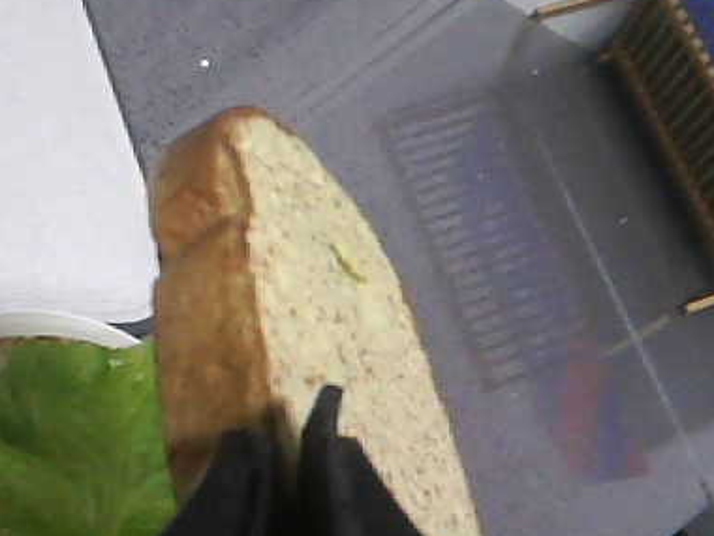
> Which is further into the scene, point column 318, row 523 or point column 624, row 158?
point column 624, row 158
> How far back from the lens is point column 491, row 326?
about 71.4 cm
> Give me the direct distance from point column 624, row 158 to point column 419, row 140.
about 61.5 cm
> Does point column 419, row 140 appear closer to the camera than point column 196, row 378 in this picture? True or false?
false
